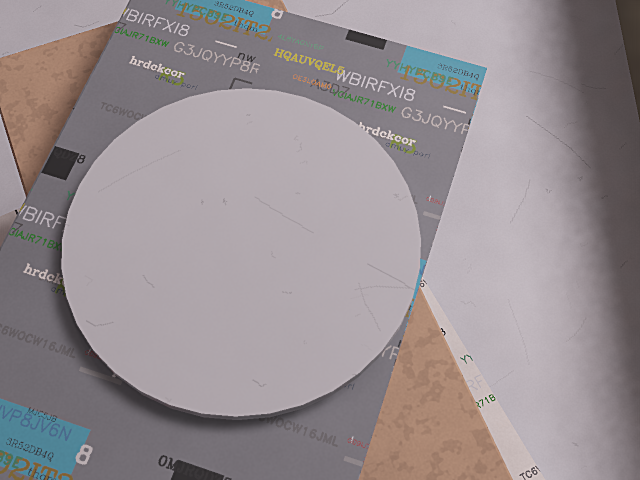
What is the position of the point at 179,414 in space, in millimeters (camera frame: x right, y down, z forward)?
(-37, 46, 251)

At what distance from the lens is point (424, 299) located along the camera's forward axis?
0.28 m

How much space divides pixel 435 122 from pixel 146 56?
0.305 ft

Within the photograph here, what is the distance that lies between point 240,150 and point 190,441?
8.6cm

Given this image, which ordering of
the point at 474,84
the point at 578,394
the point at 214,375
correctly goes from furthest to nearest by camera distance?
the point at 578,394 → the point at 474,84 → the point at 214,375

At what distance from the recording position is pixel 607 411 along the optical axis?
38.4cm

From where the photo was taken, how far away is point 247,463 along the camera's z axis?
9.69 inches

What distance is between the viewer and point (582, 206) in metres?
0.42

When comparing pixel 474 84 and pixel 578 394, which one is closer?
pixel 474 84

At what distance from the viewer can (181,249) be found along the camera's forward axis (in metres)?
0.27

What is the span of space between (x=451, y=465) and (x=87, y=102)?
0.15 m

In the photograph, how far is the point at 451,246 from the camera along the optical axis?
0.41m

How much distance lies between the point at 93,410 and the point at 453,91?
0.14 m

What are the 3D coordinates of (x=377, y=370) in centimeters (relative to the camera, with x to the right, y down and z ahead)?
(1.6, 3.5, 25.7)

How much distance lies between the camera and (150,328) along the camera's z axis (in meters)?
0.26

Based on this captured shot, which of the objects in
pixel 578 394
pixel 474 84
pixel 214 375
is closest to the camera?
pixel 214 375

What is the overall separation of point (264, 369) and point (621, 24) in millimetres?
299

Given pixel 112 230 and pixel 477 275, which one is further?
pixel 477 275

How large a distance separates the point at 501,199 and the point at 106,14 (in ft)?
0.69

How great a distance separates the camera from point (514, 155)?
43.3cm

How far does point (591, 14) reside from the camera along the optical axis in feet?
1.53

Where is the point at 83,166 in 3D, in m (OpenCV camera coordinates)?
(-0.070, -0.022, 0.282)
